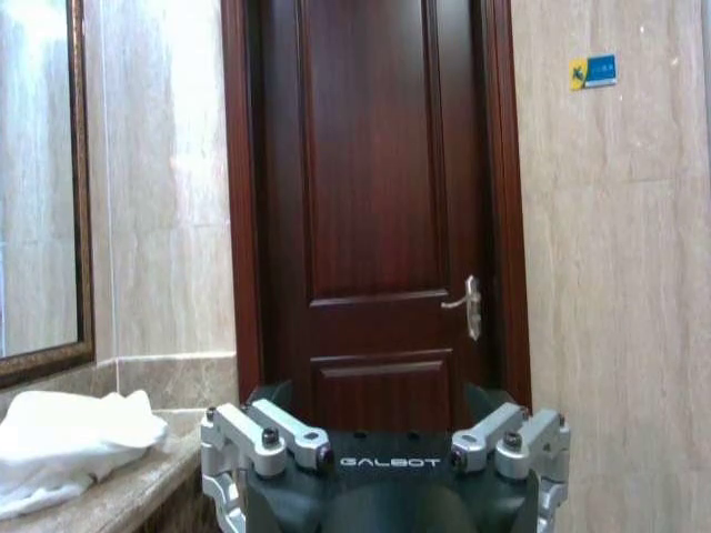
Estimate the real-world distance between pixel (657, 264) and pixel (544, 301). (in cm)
29.9
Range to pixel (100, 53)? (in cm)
103.3
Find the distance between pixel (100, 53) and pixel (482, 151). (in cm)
112.6
